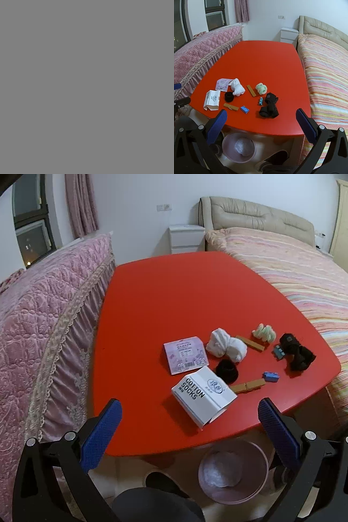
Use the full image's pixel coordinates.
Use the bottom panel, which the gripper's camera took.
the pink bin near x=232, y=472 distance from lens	45.8 centimeters
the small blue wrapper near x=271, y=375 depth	23.3 centimeters
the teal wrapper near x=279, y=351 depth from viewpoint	26.2 centimeters
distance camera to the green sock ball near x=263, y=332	27.8 centimeters
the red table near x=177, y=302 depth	40.1 centimeters
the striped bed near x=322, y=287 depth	59.3 centimeters
